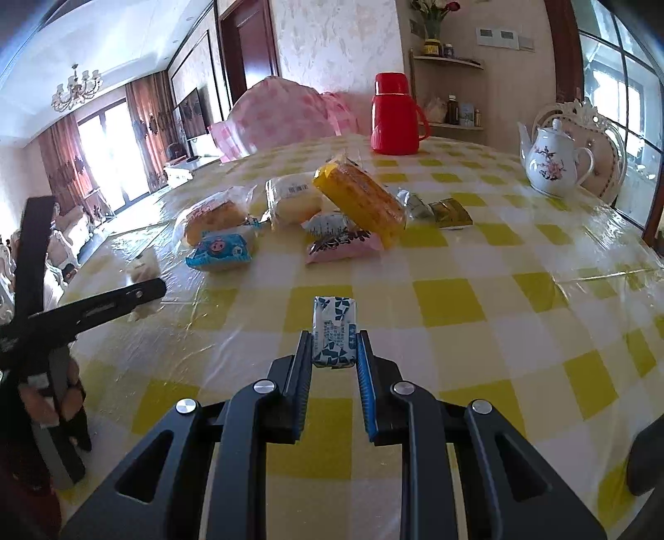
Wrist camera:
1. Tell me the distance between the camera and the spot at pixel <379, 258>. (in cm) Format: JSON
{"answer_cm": 26}
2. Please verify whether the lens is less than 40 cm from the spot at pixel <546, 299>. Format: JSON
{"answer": true}
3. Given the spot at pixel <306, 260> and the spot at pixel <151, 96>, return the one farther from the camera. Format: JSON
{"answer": "spot at pixel <151, 96>"}
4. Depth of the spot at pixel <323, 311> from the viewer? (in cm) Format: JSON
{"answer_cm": 13}
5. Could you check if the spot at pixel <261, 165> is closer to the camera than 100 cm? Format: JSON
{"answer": true}
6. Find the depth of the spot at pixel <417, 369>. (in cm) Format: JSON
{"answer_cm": 16}
